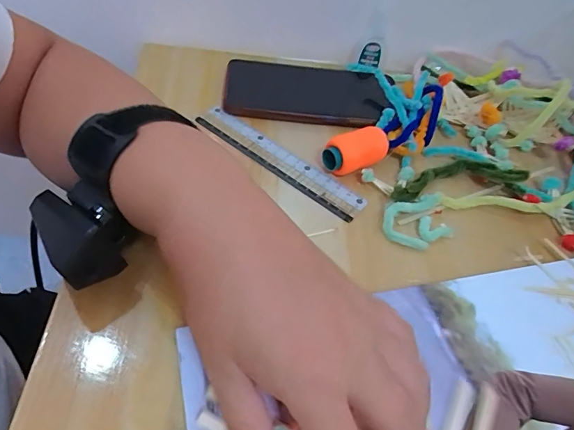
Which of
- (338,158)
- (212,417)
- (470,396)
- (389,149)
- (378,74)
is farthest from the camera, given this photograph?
(378,74)

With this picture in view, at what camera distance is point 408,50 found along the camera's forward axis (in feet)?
1.516

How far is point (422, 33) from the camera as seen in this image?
1.355 ft

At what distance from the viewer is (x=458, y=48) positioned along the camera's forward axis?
1.461ft

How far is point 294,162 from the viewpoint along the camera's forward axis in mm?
331

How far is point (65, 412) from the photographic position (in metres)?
0.197

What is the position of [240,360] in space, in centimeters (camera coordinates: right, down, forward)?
(-2.0, 6.1, 16.9)

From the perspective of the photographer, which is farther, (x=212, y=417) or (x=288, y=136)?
(x=288, y=136)

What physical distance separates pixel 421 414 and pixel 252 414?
0.239 ft

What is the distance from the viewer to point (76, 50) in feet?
0.897

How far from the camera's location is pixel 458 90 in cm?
42.0

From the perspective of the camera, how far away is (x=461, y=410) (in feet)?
0.727

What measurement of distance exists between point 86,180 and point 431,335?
0.722 ft

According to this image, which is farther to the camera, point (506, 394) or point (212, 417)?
point (506, 394)

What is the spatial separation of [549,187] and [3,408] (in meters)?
0.438

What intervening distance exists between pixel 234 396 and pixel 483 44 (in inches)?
17.04

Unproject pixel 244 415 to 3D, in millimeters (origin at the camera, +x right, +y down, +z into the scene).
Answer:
(-19, 86, 174)

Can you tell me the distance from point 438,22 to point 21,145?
0.367m

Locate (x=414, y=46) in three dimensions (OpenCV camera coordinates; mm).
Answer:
(138, -183, 452)

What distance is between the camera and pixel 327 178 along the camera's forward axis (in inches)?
12.81

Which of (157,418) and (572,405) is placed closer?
(157,418)

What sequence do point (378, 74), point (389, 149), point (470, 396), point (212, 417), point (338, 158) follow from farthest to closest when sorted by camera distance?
point (378, 74)
point (389, 149)
point (338, 158)
point (470, 396)
point (212, 417)

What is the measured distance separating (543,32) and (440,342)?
0.347 metres
